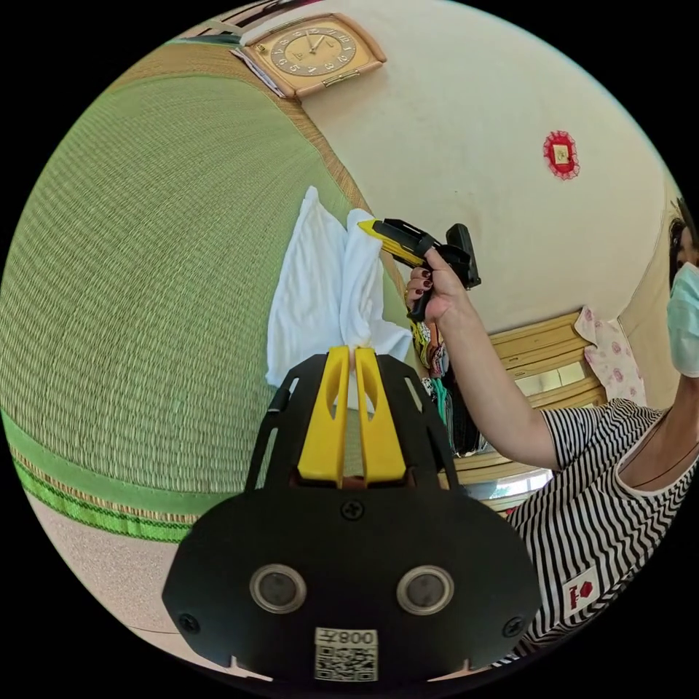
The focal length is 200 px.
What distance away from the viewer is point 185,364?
112 mm

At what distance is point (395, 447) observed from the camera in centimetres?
6.9

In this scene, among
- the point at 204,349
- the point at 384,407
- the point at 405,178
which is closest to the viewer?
the point at 384,407

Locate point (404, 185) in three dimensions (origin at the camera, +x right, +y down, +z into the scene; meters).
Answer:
(0.228, -0.751, 0.696)

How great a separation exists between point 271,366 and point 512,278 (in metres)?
1.585

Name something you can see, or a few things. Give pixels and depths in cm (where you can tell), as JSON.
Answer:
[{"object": "green woven mat", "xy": [145, 277]}, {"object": "white short sleeve", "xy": [315, 291], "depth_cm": 27.0}, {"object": "striped shirt", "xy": [603, 503]}, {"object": "clock", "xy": [313, 53]}]

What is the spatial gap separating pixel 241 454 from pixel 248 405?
39 mm

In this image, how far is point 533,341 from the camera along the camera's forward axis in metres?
1.404

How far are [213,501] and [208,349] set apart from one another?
106 millimetres

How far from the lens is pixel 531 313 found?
1.381 meters

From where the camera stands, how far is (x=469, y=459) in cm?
142.5

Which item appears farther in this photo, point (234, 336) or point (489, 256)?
point (489, 256)

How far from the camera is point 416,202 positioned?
30.02 inches

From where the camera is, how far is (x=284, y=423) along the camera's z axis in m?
0.076

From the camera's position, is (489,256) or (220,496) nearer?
(220,496)

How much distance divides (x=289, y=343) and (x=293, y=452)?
0.155m

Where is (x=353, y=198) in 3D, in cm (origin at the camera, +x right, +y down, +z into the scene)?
(0.4, -58.1, 62.2)

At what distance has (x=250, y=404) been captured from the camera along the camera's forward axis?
14.9 cm
